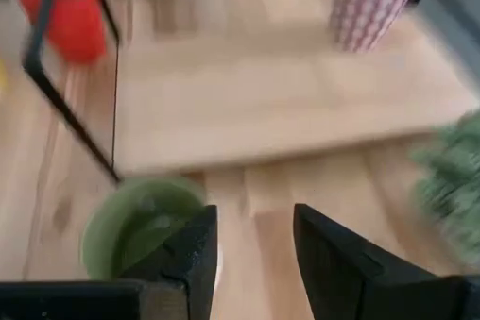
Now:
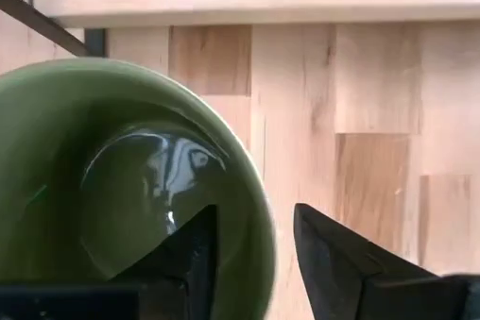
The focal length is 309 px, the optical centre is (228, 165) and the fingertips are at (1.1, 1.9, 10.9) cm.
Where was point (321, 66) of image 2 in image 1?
[240, 186]
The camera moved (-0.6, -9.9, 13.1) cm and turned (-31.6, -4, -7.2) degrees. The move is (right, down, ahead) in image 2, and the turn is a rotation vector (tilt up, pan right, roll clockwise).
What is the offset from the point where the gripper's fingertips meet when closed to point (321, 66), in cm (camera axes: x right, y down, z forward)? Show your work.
Match in image 1: (240, 186)
Lens distortion: small
Without the rotation = (240, 186) rotated by (31.6, 4, 7.2) degrees = (274, 6)
Parallax in y = 6 - 66 = -60 px
Pixels from centre = 6 - 165 = -159 px
Depth = (focal length * move down - pixels from centre * move ahead) / parallax = (309 * (-9.9) - (-159) * 13.1) / (-60) = (-3059.1 - (-2082.9)) / (-60) = -976.2 / (-60) = 16.3 cm
Right of the camera = (x - centre x) * depth / focal length = (321 - 228) * 16.3 / 309 = 4.9 cm
Down from the camera = (y - centre y) * depth / focal length = (66 - 165) * 16.3 / 309 = -5.2 cm
Offset = (right, down, depth) - fingertips = (4.9, -5.2, 16.3) - (1.1, 1.9, 10.9) = (3.8, -7.1, 5.4) cm
Between the fingers? no
